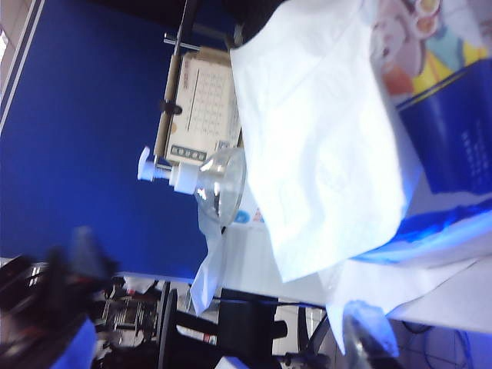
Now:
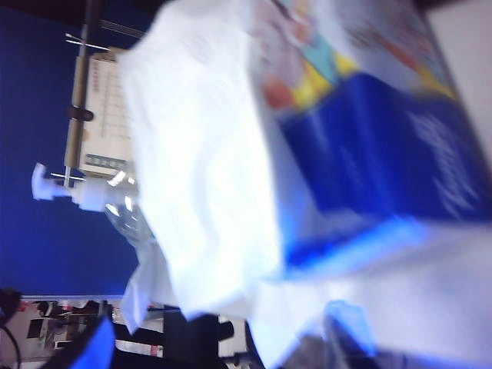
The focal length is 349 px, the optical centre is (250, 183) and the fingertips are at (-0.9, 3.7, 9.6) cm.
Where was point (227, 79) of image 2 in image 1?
[345, 70]
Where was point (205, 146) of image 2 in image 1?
[317, 130]
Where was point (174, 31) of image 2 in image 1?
[290, 28]
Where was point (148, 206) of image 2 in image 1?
[252, 181]
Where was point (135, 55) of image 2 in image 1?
[247, 50]
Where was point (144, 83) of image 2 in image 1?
[255, 75]
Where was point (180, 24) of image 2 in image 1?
[296, 21]
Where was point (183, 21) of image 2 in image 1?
[299, 19]
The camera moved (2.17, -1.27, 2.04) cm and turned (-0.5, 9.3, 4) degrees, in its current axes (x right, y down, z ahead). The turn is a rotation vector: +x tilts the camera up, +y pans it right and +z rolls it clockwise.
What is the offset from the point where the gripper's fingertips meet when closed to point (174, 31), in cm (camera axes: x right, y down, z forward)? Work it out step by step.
Same point in image 1: (290, 28)
Lens distortion: small
With the camera's turn undone = (290, 28) rotated by (0.5, -9.3, -4) degrees = (222, 24)
Disparity in x = 222 - 174 = 48 px
Pixels from centre = 222 - 250 = -28 px
Depth = (focal length × move right - pixels from centre × move ahead) / disparity = (349 × 2.17 - (-28) × 2.04) / 48 = (757.33 - (-57.12)) / 48 = 814.45 / 48 = 17.0 cm
Right of the camera = (x - centre x) × depth / focal length = (174 - 250) × 17.0 / 349 = -3.7 cm
Down from the camera = (y - centre y) × depth / focal length = (31 - 183) × 17.0 / 349 = -7.4 cm
Offset = (right, down, depth) - fingertips = (-3.7, -7.4, 17.0) - (-0.9, 3.7, 9.6) = (-2.8, -11.1, 7.4) cm
Would the fingertips close on that exact spot? no
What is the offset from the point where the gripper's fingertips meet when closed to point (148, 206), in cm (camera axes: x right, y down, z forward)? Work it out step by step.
Same point in image 1: (252, 181)
Lens distortion: small
With the camera's turn undone = (252, 181) rotated by (0.5, -9.3, -4) degrees = (195, 180)
Disparity in x = 195 - 148 = 47 px
Pixels from centre = 195 - 250 = -55 px
Depth = (focal length × move right - pixels from centre × move ahead) / disparity = (349 × 2.17 - (-55) × 2.04) / 47 = (757.33 - (-112.2)) / 47 = 869.53 / 47 = 18.5 cm
Right of the camera = (x - centre x) × depth / focal length = (148 - 250) × 18.5 / 349 = -5.4 cm
Down from the camera = (y - centre y) × depth / focal length = (206 - 183) × 18.5 / 349 = 1.2 cm
Offset = (right, down, depth) - fingertips = (-5.4, 1.2, 18.5) - (-0.9, 3.7, 9.6) = (-4.5, -2.5, 8.9) cm
Would the fingertips close on that exact spot? no
